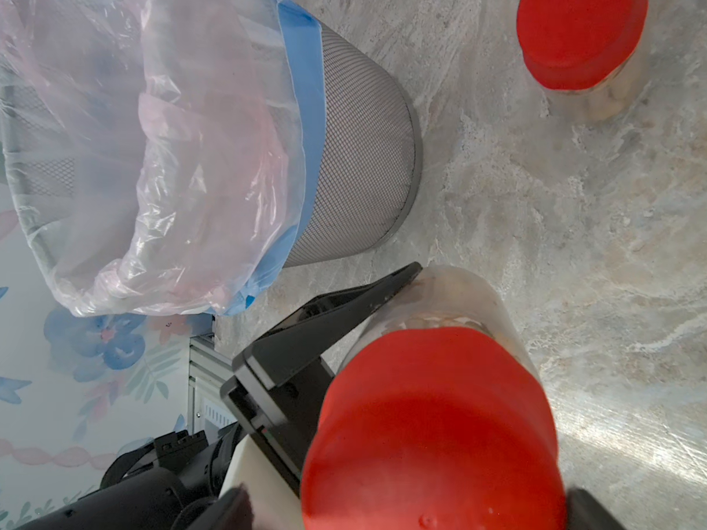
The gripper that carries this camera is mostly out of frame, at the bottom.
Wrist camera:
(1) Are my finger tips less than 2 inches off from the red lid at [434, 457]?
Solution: yes
